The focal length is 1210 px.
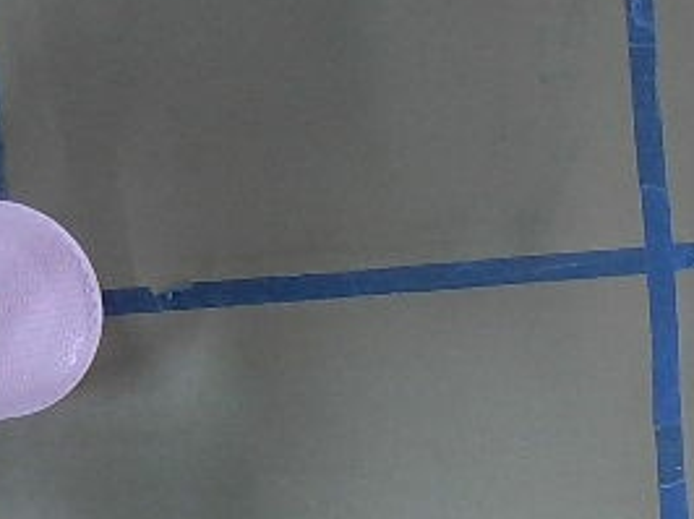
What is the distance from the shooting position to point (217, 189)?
0.468 metres

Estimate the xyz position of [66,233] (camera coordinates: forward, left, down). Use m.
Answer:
(0.470, 0.102, -0.009)

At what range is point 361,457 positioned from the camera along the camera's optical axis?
0.460 metres

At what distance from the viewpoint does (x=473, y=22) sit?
1.470 feet

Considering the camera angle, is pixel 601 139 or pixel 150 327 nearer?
pixel 601 139

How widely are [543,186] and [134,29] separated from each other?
0.161 meters

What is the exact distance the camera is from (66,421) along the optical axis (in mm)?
482

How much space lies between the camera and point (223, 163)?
0.468 meters

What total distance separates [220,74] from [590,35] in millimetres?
137

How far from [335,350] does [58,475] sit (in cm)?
11.9

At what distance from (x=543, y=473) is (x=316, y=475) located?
87 millimetres

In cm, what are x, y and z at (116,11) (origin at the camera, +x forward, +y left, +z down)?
(47.3, 8.3, -9.0)

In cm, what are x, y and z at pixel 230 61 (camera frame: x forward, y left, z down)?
(46.6, 4.2, -7.2)

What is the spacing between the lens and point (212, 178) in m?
0.468

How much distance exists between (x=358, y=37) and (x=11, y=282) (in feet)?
0.494

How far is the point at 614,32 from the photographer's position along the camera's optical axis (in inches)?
17.25

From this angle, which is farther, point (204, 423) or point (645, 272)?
point (204, 423)

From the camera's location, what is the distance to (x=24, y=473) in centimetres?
48.6

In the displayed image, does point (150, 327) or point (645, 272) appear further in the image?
point (150, 327)

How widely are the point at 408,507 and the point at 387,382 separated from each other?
0.049 metres

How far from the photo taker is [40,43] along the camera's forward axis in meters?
0.480
